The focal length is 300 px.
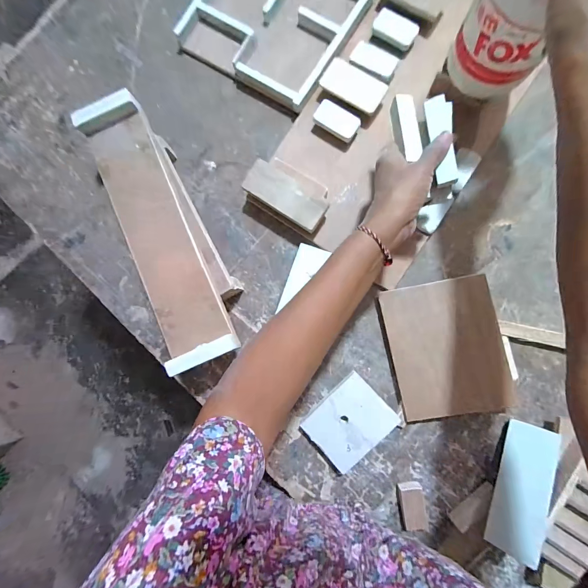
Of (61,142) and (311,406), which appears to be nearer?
(311,406)

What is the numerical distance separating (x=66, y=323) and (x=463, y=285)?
71.87 inches

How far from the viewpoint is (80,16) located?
490mm

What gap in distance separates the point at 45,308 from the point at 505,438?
1841 millimetres

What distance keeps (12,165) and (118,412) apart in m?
1.330

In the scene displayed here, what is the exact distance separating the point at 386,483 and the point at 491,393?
179mm

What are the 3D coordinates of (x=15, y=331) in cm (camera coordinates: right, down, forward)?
(-154.1, 20.5, 165.9)

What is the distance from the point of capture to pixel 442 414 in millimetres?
379

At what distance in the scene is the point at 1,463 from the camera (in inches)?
61.52

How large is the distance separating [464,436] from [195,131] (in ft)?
1.865

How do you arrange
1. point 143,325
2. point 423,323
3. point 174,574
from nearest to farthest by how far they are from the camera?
point 174,574 < point 423,323 < point 143,325

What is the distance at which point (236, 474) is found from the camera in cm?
20.9

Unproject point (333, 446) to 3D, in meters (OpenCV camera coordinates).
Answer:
(0.051, 0.197, 0.388)

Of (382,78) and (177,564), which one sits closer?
(177,564)

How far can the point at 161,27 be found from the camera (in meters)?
0.469

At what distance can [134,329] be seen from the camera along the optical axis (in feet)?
1.470

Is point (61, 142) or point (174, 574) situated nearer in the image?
point (174, 574)

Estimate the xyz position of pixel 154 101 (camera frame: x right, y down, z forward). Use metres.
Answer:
(-0.208, -0.287, 0.447)

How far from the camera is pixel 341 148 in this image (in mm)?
418

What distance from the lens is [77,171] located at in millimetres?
465

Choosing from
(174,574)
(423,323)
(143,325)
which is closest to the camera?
(174,574)

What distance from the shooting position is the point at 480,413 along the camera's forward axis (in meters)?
0.389

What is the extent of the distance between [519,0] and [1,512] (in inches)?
105.26
